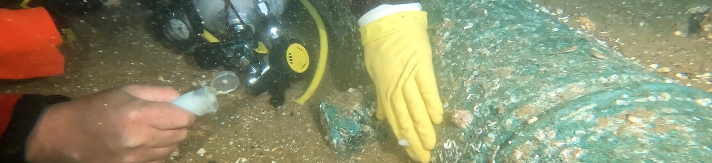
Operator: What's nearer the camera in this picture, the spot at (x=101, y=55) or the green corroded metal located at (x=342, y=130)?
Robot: the green corroded metal located at (x=342, y=130)
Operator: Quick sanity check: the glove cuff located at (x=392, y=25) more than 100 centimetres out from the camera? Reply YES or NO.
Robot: NO
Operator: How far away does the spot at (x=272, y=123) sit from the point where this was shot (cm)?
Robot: 74.8 centimetres
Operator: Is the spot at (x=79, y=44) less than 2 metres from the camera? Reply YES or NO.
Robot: YES
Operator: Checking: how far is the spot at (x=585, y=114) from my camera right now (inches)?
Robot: 15.4 inches
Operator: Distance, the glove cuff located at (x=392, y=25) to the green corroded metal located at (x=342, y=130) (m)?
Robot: 0.193 metres
